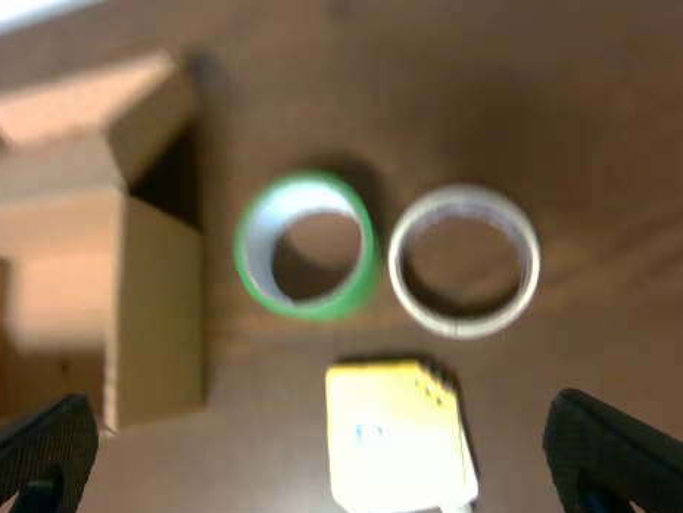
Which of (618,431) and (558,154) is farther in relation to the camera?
(558,154)

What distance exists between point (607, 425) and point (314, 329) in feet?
0.84

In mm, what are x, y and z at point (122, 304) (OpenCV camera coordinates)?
(-120, 26, 255)

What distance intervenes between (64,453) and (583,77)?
34.7 centimetres

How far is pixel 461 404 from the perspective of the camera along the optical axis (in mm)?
298

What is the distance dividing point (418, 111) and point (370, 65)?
5.2 cm

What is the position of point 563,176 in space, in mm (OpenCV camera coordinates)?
(140, -51, 309)

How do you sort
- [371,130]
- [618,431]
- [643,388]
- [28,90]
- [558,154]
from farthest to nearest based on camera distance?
[28,90] → [371,130] → [558,154] → [643,388] → [618,431]

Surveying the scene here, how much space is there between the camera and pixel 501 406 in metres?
0.29

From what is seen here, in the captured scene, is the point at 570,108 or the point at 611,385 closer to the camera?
the point at 611,385

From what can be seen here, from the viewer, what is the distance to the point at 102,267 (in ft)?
1.20

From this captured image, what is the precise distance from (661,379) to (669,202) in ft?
0.34

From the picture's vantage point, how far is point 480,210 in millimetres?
315

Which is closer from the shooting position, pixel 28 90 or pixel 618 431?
pixel 618 431

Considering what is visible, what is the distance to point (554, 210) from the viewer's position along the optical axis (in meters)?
0.31

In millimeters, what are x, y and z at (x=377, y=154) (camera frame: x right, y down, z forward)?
(25, -72, 337)

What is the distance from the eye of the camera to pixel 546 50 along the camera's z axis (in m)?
0.33

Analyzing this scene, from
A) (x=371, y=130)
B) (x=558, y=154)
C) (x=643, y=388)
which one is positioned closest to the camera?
(x=643, y=388)

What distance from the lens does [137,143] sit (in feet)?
0.97

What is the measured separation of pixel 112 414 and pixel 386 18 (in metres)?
0.32

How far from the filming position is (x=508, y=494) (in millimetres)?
285

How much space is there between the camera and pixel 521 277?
11.86 inches

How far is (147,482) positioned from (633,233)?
1.178ft
